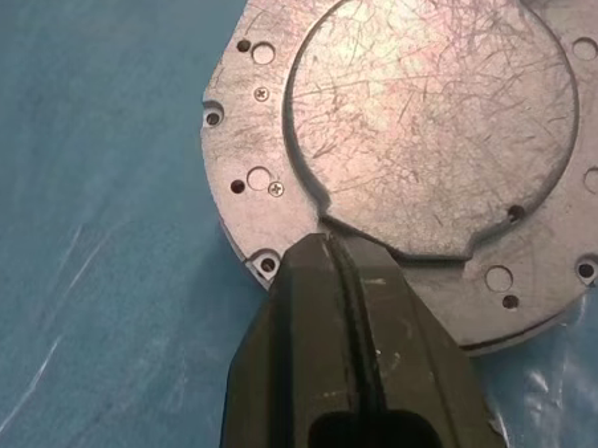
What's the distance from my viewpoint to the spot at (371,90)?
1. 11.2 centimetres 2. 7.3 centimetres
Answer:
1.
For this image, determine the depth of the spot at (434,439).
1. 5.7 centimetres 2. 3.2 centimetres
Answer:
1.
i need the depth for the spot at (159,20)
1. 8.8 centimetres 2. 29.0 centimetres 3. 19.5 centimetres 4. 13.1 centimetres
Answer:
3.
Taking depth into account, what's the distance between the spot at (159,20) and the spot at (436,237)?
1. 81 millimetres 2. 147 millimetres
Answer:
2.
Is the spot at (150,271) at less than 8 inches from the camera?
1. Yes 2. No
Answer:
1.
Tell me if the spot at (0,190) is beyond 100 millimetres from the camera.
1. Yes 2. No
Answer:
1.
